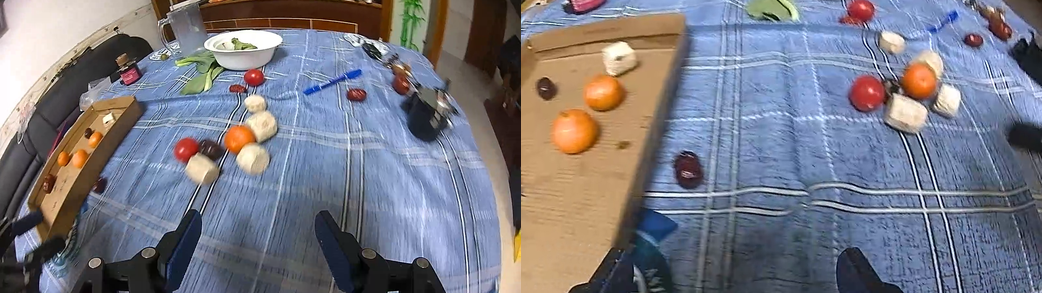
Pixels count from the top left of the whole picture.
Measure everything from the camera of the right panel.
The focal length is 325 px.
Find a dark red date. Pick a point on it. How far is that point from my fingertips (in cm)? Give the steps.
Where the fingertips would meet: at (735, 248), depth ≈ 13.1 cm
Dark red date: at (687, 169), depth ≈ 21.1 cm
Ahead = object depth - fingertip depth = 21.1 - 13.1 = 8.0 cm
Right of the fingertips ≈ -3.1 cm
Down from the fingertips ≈ -3.1 cm
Straight-line distance = √(ahead² + right² + down²) = √(8.0² + (-3.1)² + (-3.1)²) = 9.1 cm
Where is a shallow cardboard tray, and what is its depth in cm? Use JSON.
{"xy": [653, 126], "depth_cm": 21.3}
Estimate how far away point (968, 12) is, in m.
0.39
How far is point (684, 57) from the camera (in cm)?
29.8
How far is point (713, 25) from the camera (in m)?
0.33
